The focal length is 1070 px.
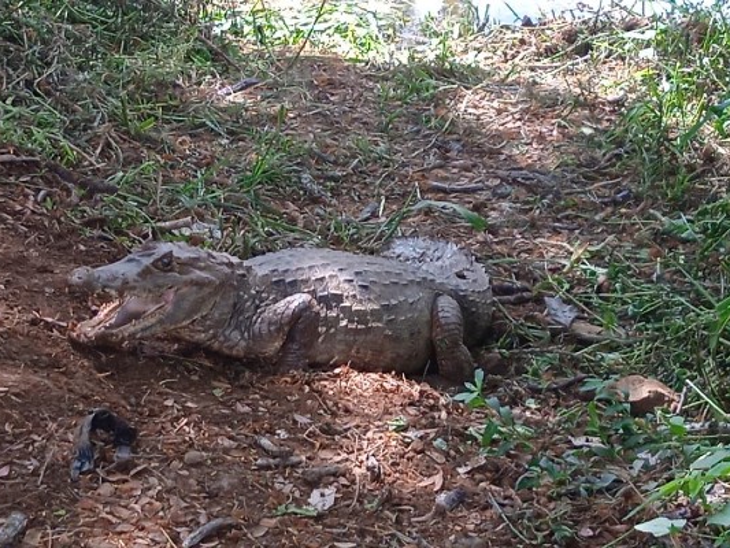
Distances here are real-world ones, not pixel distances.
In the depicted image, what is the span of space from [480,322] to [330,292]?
766 mm

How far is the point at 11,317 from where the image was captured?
3630 mm

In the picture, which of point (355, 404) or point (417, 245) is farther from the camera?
point (417, 245)

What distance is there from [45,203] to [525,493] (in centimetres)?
237

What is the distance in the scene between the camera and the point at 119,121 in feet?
18.4

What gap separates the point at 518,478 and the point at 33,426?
4.83ft

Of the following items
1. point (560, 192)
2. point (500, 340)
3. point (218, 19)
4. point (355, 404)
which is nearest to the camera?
point (355, 404)

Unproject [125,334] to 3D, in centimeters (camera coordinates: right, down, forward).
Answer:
(-84, 21, 374)

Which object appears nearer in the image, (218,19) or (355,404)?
(355,404)

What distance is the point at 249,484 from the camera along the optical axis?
10.4 ft

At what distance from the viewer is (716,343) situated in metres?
3.63

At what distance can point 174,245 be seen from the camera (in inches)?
159

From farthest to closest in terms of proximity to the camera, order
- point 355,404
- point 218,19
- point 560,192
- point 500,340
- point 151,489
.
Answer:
point 218,19 → point 560,192 → point 500,340 → point 355,404 → point 151,489

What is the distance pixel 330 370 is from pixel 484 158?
2.44 metres

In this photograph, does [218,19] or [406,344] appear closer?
[406,344]

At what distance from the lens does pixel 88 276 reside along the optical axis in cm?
368

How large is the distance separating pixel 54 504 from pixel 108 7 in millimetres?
4485

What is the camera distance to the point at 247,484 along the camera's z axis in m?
3.16

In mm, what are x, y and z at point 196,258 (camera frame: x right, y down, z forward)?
(-638, -60, 4055)

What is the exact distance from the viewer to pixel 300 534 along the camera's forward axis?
118 inches

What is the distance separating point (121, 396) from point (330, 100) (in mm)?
3639

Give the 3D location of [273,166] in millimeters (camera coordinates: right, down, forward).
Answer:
(-471, -552, 5495)

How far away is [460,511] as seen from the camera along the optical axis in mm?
3219
